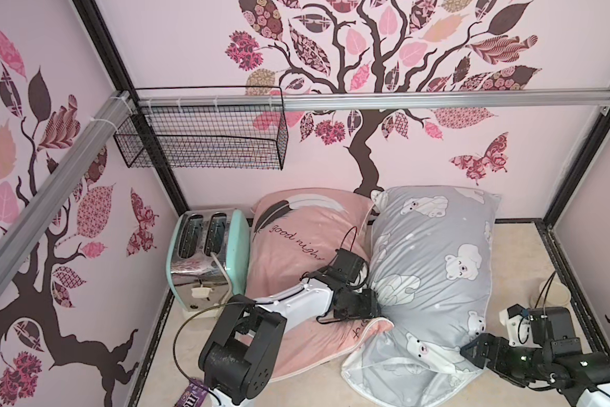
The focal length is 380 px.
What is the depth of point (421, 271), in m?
0.890
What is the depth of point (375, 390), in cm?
88.4
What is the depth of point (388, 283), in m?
0.921
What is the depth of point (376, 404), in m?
0.860
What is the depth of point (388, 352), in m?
0.909
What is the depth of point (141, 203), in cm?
100.6
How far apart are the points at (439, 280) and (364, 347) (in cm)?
23.8
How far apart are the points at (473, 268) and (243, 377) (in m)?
0.584
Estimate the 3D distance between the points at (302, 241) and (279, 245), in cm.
6.0
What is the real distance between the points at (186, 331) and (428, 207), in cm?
72.5
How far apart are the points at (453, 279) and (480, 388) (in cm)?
27.4
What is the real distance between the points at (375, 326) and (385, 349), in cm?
6.7
